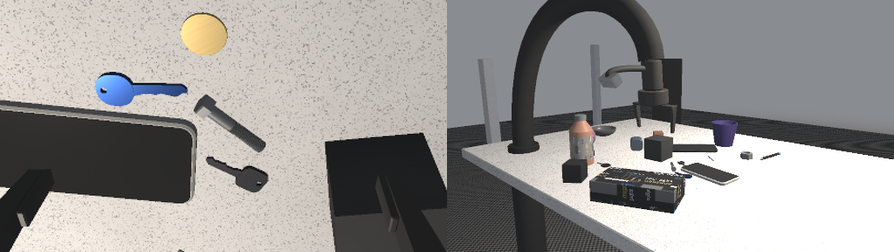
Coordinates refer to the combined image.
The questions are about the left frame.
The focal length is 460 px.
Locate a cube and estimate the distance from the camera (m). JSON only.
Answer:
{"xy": [362, 209], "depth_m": 0.239}

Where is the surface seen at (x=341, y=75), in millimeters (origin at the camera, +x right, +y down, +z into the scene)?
(66, -28, 255)

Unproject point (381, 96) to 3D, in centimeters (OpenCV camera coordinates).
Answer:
(9.2, -1.7, 26.2)

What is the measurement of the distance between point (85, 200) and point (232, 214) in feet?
0.34

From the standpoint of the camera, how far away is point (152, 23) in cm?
24.7

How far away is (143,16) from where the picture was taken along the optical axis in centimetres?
24.5

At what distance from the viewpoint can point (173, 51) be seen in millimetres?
256

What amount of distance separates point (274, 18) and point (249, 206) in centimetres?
14.4

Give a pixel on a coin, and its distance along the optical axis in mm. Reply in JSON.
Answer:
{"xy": [204, 33], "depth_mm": 245}

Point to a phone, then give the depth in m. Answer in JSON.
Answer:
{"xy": [79, 148], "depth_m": 0.296}

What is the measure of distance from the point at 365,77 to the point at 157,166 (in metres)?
0.14

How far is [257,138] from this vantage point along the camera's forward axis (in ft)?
0.92

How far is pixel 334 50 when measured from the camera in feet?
0.81

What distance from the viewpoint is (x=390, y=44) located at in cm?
24.1

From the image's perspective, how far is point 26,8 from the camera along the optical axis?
248mm

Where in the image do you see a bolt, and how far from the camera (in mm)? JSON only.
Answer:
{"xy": [227, 122], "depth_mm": 271}

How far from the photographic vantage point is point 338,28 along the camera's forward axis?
0.780ft

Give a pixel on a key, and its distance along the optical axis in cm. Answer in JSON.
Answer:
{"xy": [127, 90], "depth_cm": 27.1}
